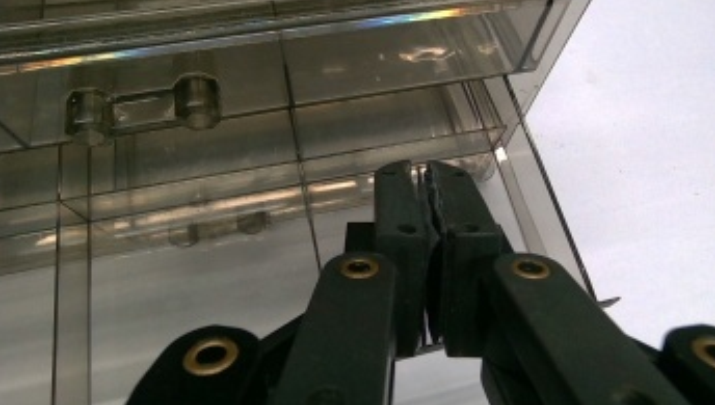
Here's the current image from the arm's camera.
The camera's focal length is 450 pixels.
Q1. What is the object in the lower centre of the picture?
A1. It is a black two-fingered gripper with its jaws nearly closed.

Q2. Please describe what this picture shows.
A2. The picture shows a black mechanical gripper positioned in front of a transparent plastic structure resembling a set of drawers, against a pale background.

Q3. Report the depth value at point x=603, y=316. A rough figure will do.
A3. 0.06 metres

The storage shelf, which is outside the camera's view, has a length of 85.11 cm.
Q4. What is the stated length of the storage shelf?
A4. 85.11 cm

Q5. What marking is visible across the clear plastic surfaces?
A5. Thin dark straight lines

